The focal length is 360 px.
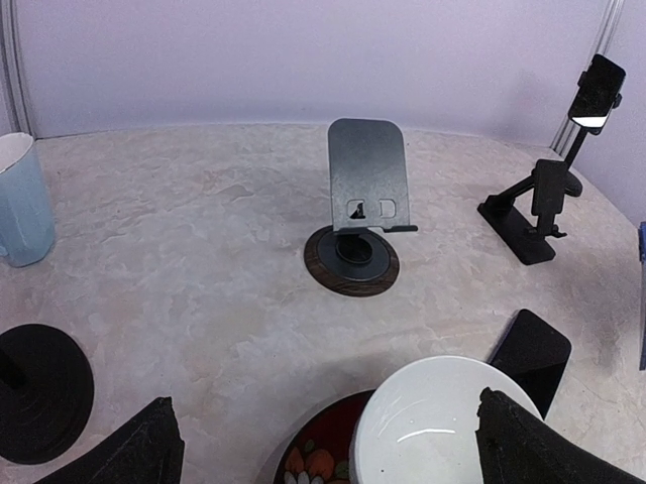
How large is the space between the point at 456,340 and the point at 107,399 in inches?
11.21

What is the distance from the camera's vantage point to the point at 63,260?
0.280m

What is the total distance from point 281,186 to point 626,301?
0.502 m

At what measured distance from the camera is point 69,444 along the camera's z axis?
167 millimetres

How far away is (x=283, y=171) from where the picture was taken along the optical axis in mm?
447

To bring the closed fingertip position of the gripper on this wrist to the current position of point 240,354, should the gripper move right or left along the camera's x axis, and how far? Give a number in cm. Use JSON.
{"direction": "left", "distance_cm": 6.3}

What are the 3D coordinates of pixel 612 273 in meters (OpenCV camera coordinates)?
(0.432, 0.047, 0.412)

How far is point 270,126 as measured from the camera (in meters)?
0.540

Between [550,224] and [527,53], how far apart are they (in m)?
0.458

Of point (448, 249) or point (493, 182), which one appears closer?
point (448, 249)

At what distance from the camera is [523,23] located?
545 millimetres

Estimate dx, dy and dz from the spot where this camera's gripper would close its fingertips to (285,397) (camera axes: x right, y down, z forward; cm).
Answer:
(-2.9, 5.8, 13.9)

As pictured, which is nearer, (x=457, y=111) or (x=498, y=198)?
(x=498, y=198)

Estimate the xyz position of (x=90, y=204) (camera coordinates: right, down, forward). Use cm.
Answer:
(-26.5, -4.4, 34.3)

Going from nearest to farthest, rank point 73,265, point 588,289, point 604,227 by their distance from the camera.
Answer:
point 73,265 < point 588,289 < point 604,227

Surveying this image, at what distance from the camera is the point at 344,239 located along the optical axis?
346 millimetres

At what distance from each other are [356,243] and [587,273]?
1.118 feet

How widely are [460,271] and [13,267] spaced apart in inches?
18.25

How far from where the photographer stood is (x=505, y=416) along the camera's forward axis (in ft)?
0.253

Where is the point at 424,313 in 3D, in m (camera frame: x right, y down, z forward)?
(0.091, 0.064, 0.311)

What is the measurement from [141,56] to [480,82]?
621mm

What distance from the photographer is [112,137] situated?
45.7cm

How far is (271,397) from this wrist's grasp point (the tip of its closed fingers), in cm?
15.4

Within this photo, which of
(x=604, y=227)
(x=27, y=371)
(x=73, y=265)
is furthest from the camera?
(x=604, y=227)

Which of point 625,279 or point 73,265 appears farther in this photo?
point 625,279

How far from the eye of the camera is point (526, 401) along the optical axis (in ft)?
0.577

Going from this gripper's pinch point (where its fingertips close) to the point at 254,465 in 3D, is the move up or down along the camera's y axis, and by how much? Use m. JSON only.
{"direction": "down", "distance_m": 0.091}
